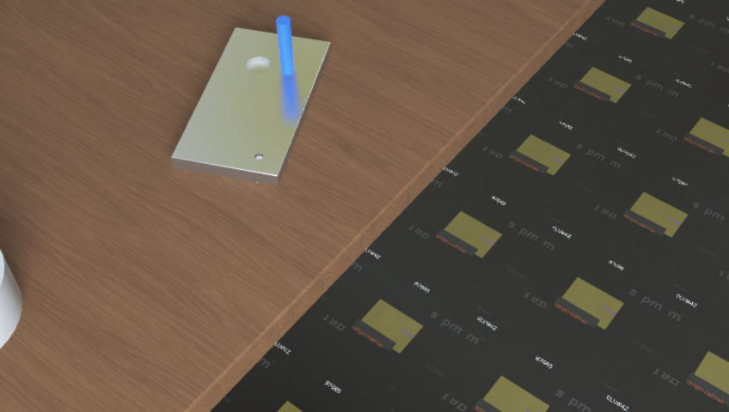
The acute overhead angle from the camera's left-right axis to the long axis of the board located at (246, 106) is 76°.
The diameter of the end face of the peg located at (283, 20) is 1.3 centimeters.
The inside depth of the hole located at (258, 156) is 0.4 centimeters.
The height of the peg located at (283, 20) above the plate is 6.0 centimeters.
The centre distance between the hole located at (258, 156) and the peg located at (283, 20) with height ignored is 11.1 centimeters.
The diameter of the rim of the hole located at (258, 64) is 2.3 centimeters.
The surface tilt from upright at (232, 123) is 90°.
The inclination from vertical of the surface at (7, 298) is 0°.
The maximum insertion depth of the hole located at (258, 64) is 0.5 centimeters.
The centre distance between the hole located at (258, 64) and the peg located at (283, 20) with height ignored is 2.9 centimeters.
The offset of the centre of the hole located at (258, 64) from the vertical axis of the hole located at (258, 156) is 11.8 centimeters.
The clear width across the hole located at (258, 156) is 0.7 centimeters.
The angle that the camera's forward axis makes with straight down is 40°.
